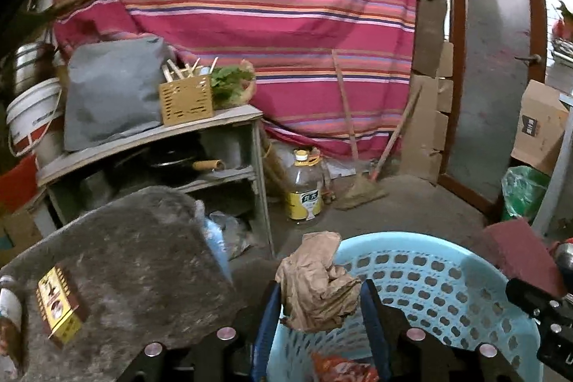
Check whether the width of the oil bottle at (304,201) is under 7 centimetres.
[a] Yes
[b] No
b
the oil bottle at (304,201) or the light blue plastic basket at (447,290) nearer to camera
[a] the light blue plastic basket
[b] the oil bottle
a
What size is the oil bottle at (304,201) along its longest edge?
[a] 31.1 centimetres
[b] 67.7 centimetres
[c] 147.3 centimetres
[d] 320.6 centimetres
a
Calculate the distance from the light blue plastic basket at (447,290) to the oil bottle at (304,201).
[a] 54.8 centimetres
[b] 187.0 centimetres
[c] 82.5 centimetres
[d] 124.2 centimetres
c
